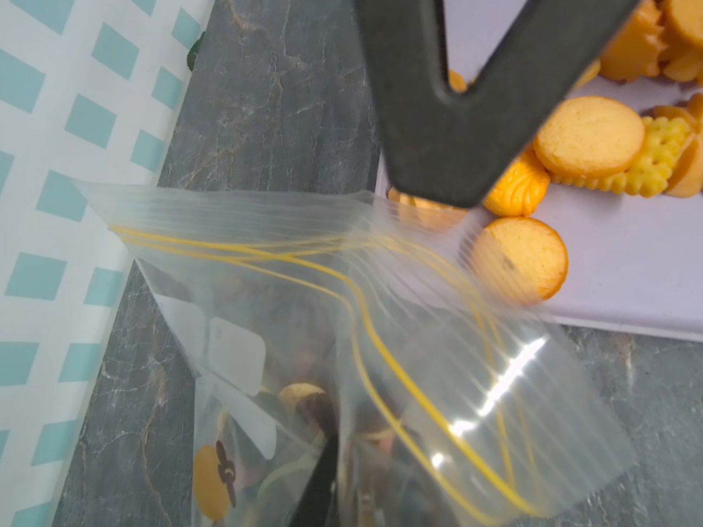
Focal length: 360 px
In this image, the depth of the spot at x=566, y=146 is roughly 15.0 cm.
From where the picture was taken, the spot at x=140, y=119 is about 32.8 cm away.
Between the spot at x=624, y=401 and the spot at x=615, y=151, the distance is 9.9 cm.
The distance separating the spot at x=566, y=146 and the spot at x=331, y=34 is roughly 18.8 cm.
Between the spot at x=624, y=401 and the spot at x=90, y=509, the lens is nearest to the spot at x=624, y=401.
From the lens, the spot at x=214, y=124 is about 29.1 cm away.
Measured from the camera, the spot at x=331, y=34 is 25.8 cm away.
